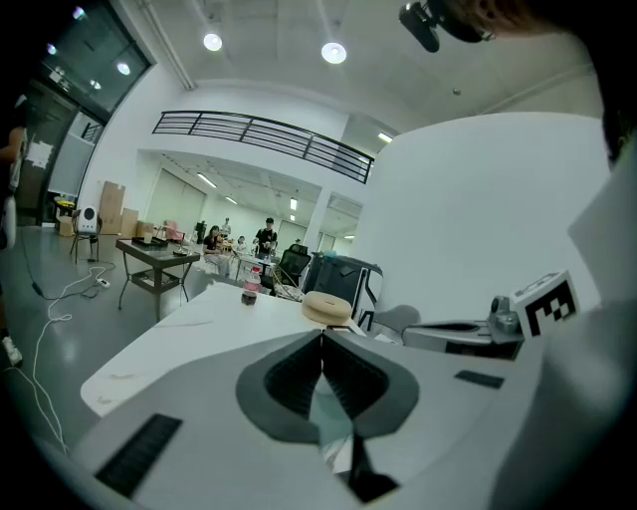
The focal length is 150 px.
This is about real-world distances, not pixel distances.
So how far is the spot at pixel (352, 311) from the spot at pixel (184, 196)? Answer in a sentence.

Measured in 3D, the distance from the spot at pixel (352, 311) to the spot at pixel (184, 196) is 715.2 cm.

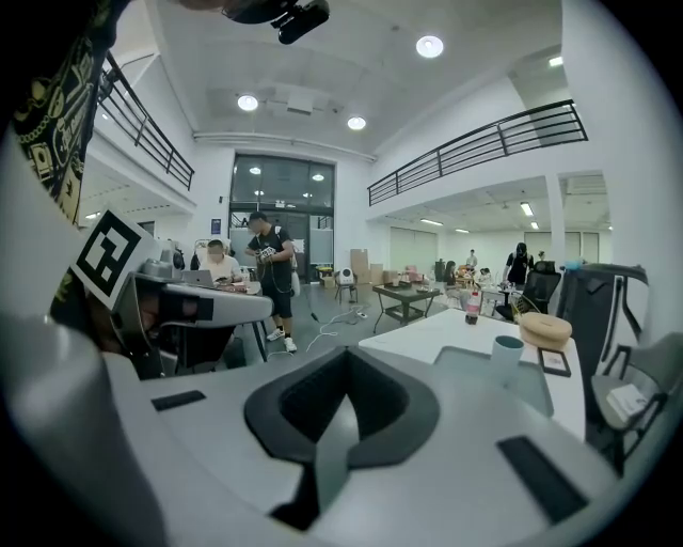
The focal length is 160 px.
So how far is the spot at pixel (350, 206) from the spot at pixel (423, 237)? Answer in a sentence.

Measured in 3D, the distance from the spot at pixel (350, 206) to the spot at pixel (423, 237) is 375.2 cm.

